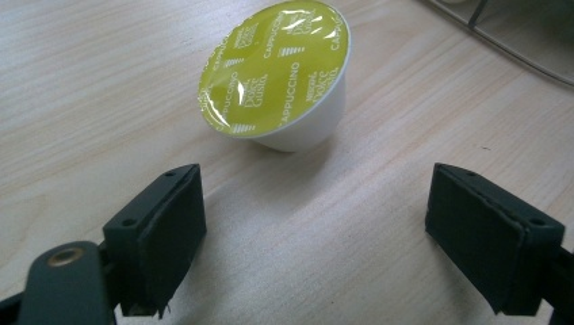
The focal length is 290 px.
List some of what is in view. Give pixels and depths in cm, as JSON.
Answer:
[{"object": "yellow-foiled capsule", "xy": [278, 75], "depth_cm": 8.8}]

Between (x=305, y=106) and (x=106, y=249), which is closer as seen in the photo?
(x=106, y=249)

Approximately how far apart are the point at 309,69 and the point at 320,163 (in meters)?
0.042

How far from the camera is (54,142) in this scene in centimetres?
12.1

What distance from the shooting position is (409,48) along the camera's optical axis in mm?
149

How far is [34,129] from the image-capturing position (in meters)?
0.124

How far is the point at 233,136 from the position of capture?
0.292ft

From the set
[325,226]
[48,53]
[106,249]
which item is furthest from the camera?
[48,53]

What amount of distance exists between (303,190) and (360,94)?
0.055m

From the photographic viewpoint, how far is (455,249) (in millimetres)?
80

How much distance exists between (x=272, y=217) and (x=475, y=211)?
2.46 inches

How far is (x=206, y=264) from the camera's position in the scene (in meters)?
0.098

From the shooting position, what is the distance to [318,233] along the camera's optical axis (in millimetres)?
103

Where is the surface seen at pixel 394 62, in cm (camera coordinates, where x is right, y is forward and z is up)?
(5.3, 14.4, 4.9)

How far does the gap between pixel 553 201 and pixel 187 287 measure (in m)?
0.135

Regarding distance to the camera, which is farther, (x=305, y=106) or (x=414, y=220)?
(x=414, y=220)

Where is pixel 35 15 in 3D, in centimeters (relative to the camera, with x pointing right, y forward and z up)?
(-13.8, 16.1, 8.1)

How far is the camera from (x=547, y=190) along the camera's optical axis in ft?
0.365
